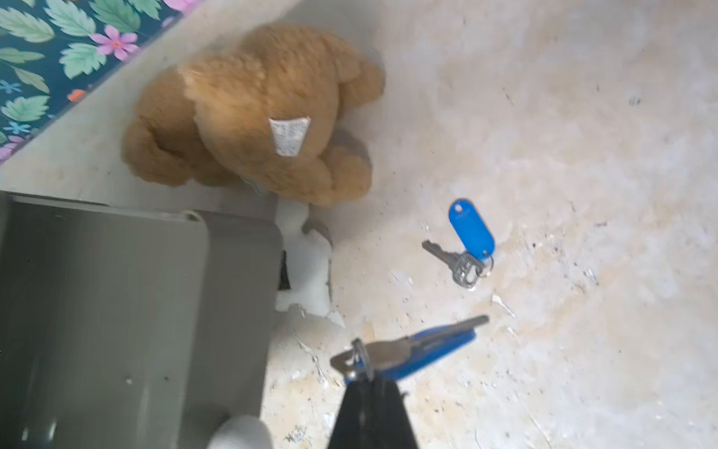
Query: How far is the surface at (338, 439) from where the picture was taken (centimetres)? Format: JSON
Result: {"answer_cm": 7.8}
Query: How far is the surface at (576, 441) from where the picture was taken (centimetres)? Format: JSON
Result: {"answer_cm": 28.1}
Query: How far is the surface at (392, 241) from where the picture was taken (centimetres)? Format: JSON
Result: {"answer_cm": 34.6}
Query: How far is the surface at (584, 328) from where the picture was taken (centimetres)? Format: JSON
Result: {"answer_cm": 28.1}
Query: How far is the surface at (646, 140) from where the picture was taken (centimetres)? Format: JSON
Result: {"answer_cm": 27.0}
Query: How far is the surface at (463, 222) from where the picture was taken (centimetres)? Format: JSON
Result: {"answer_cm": 31.9}
